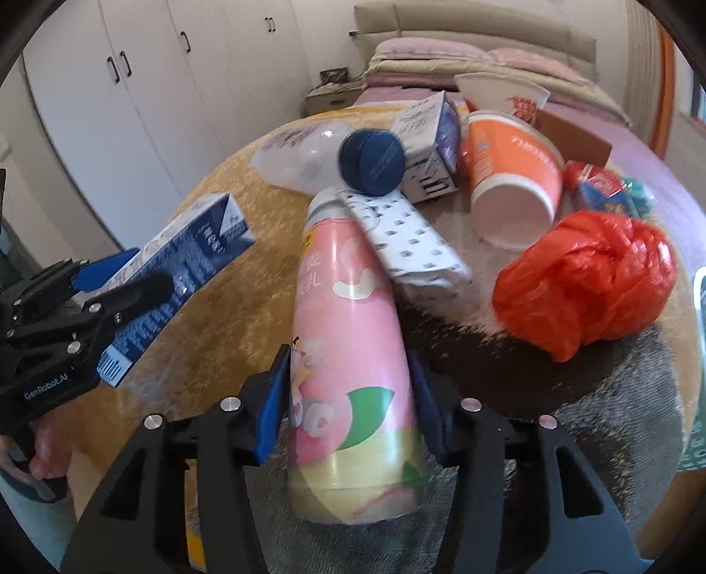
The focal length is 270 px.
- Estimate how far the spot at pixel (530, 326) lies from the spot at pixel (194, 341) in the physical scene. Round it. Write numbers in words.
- Eight inches
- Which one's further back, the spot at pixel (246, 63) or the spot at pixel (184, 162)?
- The spot at pixel (246, 63)
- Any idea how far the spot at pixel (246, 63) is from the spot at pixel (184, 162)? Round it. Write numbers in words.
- Thirty inches
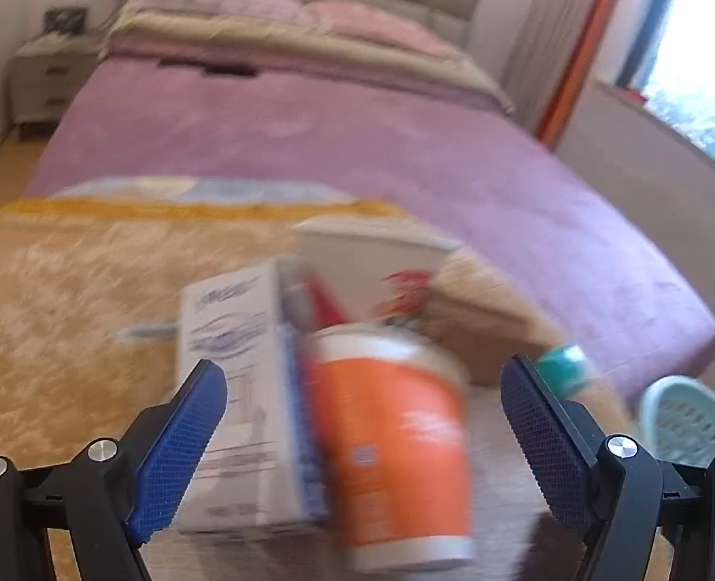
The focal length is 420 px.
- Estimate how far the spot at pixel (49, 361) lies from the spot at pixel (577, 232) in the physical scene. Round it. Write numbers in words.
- Forty-five inches
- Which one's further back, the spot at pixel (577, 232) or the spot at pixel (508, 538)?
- The spot at pixel (577, 232)
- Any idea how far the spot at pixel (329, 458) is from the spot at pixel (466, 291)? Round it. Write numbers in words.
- Eight inches
